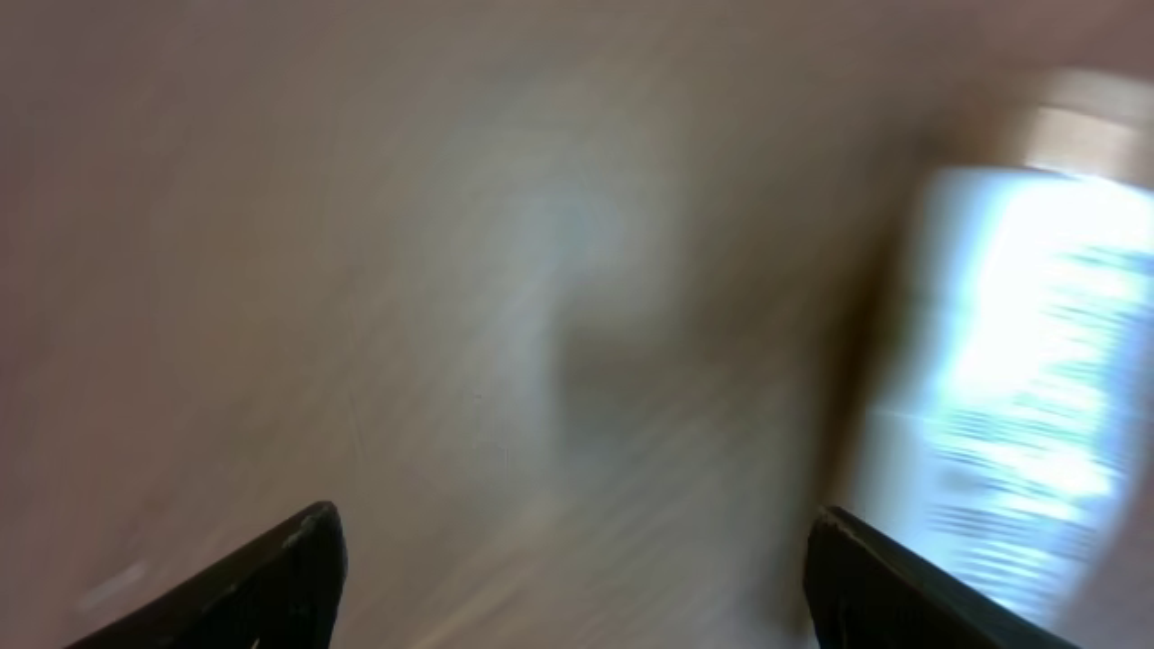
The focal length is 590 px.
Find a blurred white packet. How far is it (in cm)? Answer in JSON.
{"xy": [1010, 377], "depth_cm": 16.0}
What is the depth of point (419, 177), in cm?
20.9
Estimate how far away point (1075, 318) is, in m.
0.160
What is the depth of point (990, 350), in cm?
16.0
